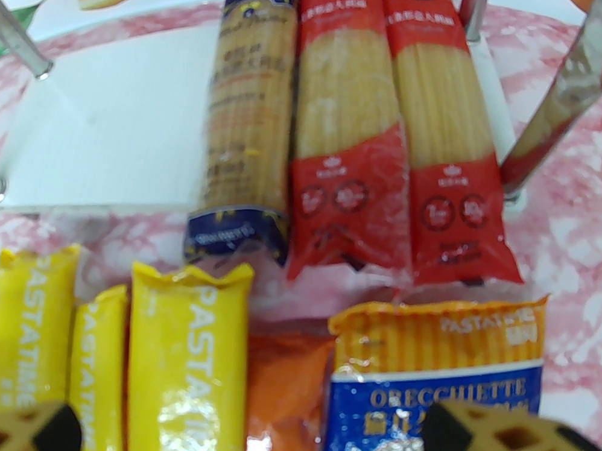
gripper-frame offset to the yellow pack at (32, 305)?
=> 18.3 centimeters left, 9.9 centimeters down and 17.8 centimeters forward
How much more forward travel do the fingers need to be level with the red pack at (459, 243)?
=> 12.6 centimeters
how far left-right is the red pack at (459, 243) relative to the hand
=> 11.7 centimeters right
